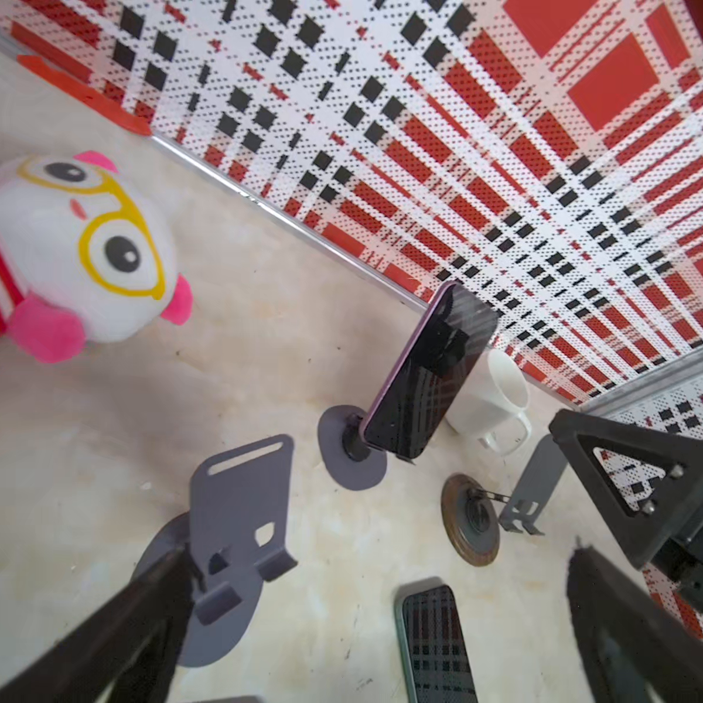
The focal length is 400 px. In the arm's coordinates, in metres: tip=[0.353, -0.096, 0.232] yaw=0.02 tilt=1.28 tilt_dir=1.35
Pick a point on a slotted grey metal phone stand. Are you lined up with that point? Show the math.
Slotted grey metal phone stand: pixel (241, 496)
Where the gripper would land if lowered straight down: (127, 666)
Error right in the image ≈ 0.007 m
Error up in the image ≈ 0.060 m
Image right, in the arm's axes = (cos(yaw), sin(yaw)) = (cos(0.02), sin(0.02)) = (1.000, 0.020)
Image up, in the arm's axes = (-sin(yaw), cos(yaw)) = (-0.020, 1.000)
Move = error right · image right + error up · image up = 0.007 · (1.000, 0.020) + 0.060 · (-0.020, 1.000) = (0.006, 0.060) m
New position = tip + move = (0.353, -0.096) + (0.006, 0.060) = (0.359, -0.036) m
Distance to move = √(0.006² + 0.060²) = 0.060 m
Lined up (within 0.02 m)? 0.060 ≥ 0.02, so no
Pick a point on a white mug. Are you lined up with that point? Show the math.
White mug: pixel (491, 401)
Where the gripper would land if lowered straight down: (127, 666)
Error right in the image ≈ 0.288 m
Error up in the image ≈ 0.246 m
Image right, in the arm's axes = (cos(yaw), sin(yaw)) = (cos(0.02), sin(0.02)) = (1.000, 0.020)
Image up, in the arm's axes = (-sin(yaw), cos(yaw)) = (-0.020, 1.000)
Move = error right · image right + error up · image up = 0.288 · (1.000, 0.020) + 0.246 · (-0.020, 1.000) = (0.283, 0.252) m
New position = tip + move = (0.353, -0.096) + (0.283, 0.252) = (0.636, 0.156) m
Distance to move = √(0.283² + 0.252²) = 0.379 m
Lined up (within 0.02 m)? 0.379 ≥ 0.02, so no
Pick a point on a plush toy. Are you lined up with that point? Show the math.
Plush toy: pixel (41, 257)
Where the gripper would land if lowered straight down: (127, 666)
Error right in the image ≈ -0.129 m
Error up in the image ≈ 0.165 m
Image right, in the arm's axes = (cos(yaw), sin(yaw)) = (cos(0.02), sin(0.02)) = (1.000, 0.020)
Image up, in the arm's axes = (-sin(yaw), cos(yaw)) = (-0.020, 1.000)
Move = error right · image right + error up · image up = -0.129 · (1.000, 0.020) + 0.165 · (-0.020, 1.000) = (-0.132, 0.162) m
New position = tip + move = (0.353, -0.096) + (-0.132, 0.162) = (0.221, 0.066) m
Distance to move = √((-0.132)² + 0.162²) = 0.209 m
Lined up (within 0.02 m)? 0.209 ≥ 0.02, so no
